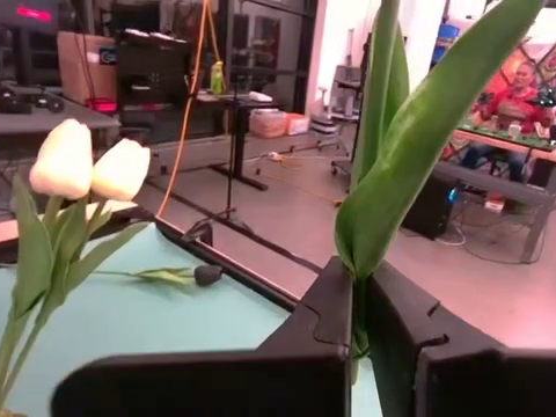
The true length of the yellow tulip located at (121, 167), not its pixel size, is 4.6 centimeters.
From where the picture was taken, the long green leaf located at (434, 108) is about 9.0 centimeters away.
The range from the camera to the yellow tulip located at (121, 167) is 27.0 centimeters.
